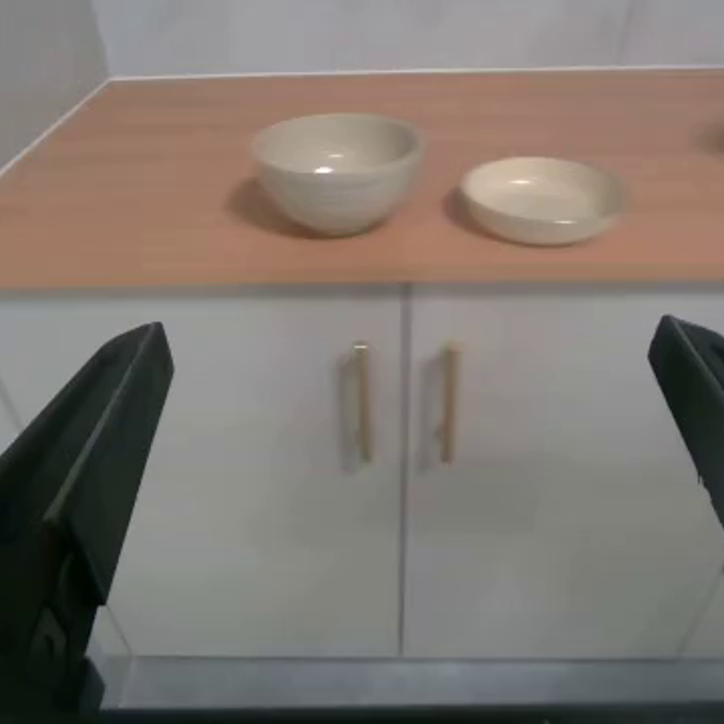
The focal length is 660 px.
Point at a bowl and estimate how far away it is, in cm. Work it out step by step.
Position in the image: (324, 190)
Opposite edges: (261, 181), (417, 168)
Size in the image = sqrt((417 - 261)^2 + (181 - 168)^2) = 157 px
Actual size: about 12.4 cm
Distance from the camera = focal length * actual size / size in the image = 660 * 12.4 / 157 = 52.1 cm
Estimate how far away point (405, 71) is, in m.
0.957
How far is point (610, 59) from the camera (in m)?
0.952
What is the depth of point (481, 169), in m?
0.617
